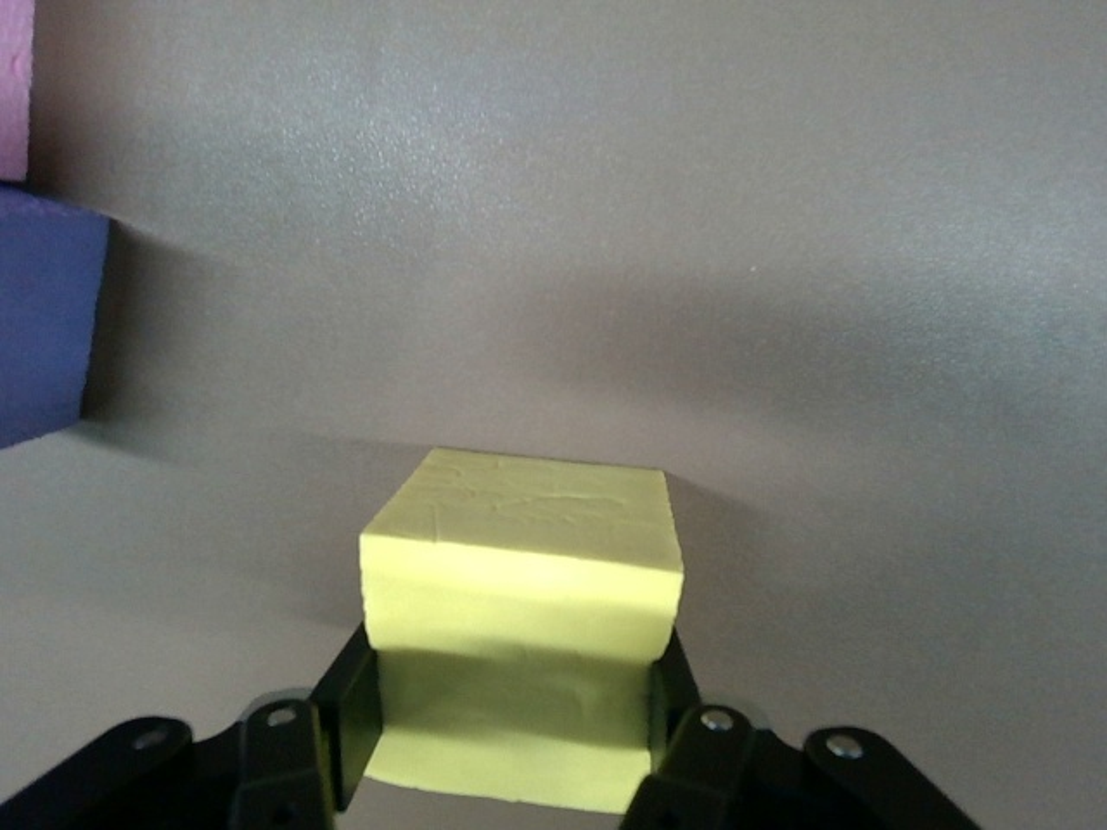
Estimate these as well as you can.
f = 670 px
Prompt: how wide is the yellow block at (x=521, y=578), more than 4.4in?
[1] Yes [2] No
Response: 2

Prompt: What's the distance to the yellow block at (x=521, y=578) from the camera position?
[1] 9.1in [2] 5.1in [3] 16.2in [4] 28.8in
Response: 2

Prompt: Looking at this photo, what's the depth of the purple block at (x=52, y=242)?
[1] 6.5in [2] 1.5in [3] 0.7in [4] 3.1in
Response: 1

